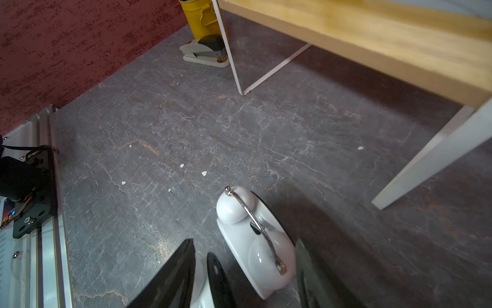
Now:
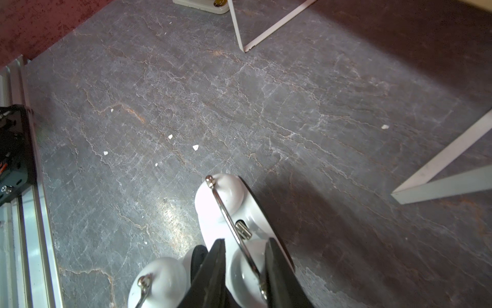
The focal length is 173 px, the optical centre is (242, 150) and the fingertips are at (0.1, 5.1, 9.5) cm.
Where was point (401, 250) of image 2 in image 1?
[386, 250]
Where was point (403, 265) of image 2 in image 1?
[389, 263]
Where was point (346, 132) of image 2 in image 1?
[329, 153]
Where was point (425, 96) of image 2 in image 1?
[389, 122]
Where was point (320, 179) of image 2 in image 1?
[312, 194]
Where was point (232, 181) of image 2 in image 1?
[245, 190]
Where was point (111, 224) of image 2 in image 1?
[126, 247]
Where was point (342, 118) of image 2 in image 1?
[326, 143]
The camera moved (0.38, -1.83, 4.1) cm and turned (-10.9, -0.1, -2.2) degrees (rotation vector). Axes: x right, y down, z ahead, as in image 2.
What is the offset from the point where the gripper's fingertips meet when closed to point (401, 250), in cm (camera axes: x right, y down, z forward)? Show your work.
In image 1: (386, 250)
Lens distortion: small
With the camera's turn undone = (386, 250) rotated by (10.9, 0.1, 2.2) degrees = (371, 215)
Shift in y = 215 - 250 = -35 px
Pixels from centre = 215 - 150 = 65 px
Depth = (focal length * move down - pixels from centre * move ahead) / shift = (173 * (-1.83) - 65 * 4.1) / (-35) = (-316.59 - 266.5) / (-35) = -583.09 / (-35) = 16.7 cm
Right of the camera ~ 15.4 cm
Down from the camera ~ 9.0 cm
From the fingertips = (right, down, depth) - fingertips = (15.4, 9.0, 16.7) - (0.1, 5.1, 9.5) = (15.3, 3.9, 7.2) cm
Would closing now pinch that exact spot? no
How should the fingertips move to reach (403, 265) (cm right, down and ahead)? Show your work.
In image 1: (389, 263)
Lens distortion: small
With the camera's turn undone = (389, 263) rotated by (10.9, 0.1, 2.2) degrees = (372, 226)
Shift in y = 226 - 265 = -39 px
Pixels from centre = 226 - 150 = 76 px
Depth = (focal length * move down - pixels from centre * move ahead) / shift = (173 * (-1.83) - 76 * 4.1) / (-39) = (-316.59 - 311.6) / (-39) = -628.19 / (-39) = 16.1 cm
Right of the camera ~ 15.0 cm
Down from the camera ~ 9.9 cm
From the fingertips = (right, down, depth) - fingertips = (15.0, 9.9, 16.1) - (0.1, 5.1, 9.5) = (14.9, 4.8, 6.6) cm
Would closing now pinch that exact spot? no
